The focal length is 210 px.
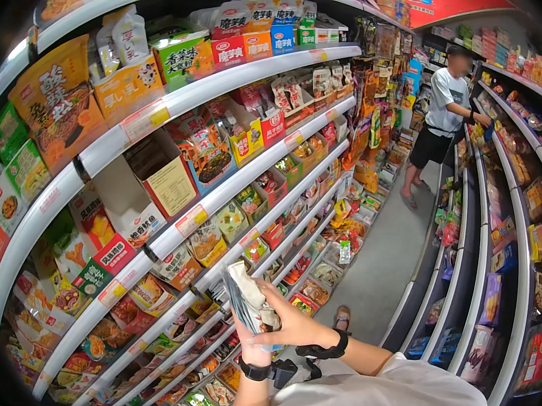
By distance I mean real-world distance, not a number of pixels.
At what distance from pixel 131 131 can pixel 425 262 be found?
5.924 feet

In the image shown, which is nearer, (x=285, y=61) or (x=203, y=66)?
(x=203, y=66)

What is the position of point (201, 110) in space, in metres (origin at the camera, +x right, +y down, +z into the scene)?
(-0.150, -0.197, 0.396)

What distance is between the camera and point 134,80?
20.2cm

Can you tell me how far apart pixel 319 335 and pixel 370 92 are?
1069 millimetres

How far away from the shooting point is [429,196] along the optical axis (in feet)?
5.655

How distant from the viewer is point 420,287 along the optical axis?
1.169 metres

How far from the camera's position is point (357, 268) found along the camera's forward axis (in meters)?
1.379

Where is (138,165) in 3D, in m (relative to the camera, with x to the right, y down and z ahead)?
(-0.304, -0.085, 0.402)

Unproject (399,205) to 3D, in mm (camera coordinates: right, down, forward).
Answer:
(1188, 27, 1672)

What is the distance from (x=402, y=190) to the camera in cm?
174.9

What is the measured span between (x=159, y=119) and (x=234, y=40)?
19.3 centimetres

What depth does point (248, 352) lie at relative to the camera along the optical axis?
28.9 centimetres

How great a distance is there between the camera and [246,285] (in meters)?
0.287

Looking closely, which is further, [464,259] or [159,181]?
[464,259]

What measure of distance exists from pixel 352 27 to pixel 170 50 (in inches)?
28.56

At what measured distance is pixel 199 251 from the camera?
0.543m

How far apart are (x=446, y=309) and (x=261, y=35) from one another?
114.7cm

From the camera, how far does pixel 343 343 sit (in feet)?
0.921

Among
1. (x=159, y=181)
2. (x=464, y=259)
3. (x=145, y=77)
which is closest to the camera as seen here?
(x=145, y=77)

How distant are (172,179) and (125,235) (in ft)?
0.448

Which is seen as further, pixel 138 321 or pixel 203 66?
pixel 138 321

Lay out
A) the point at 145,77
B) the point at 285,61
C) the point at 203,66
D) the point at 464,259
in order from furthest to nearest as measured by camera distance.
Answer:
1. the point at 464,259
2. the point at 285,61
3. the point at 203,66
4. the point at 145,77
